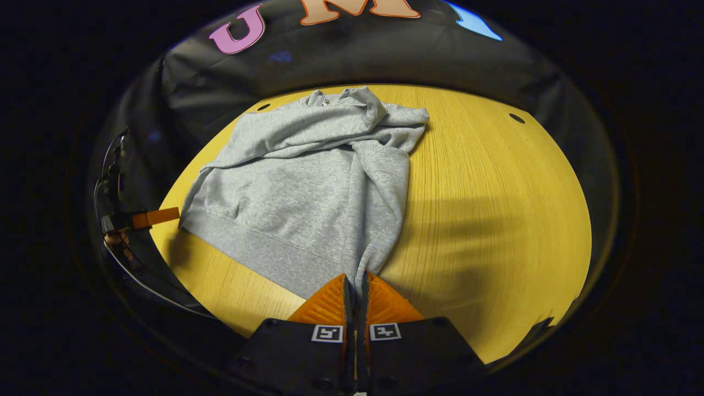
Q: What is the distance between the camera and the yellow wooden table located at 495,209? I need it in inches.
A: 7.0 inches
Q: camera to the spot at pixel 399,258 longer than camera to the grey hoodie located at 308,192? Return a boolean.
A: false
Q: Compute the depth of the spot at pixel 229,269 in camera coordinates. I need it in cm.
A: 18.5 centimeters
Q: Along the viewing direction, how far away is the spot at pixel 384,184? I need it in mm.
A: 193 millimeters
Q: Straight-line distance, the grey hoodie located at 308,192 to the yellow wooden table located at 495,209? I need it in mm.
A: 252 millimeters
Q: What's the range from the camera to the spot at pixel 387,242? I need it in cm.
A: 16.6 centimeters
